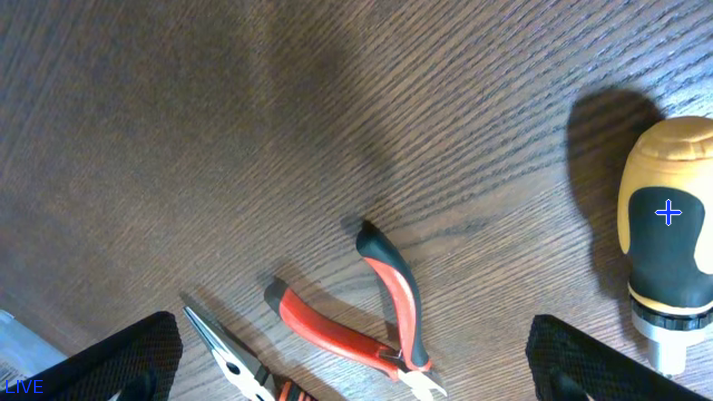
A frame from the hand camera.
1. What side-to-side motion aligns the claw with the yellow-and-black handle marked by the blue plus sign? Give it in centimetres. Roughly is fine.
right 9
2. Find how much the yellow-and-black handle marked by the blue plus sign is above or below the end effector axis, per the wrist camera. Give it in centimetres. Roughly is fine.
up 2
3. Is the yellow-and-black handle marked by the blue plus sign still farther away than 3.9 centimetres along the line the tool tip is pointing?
no
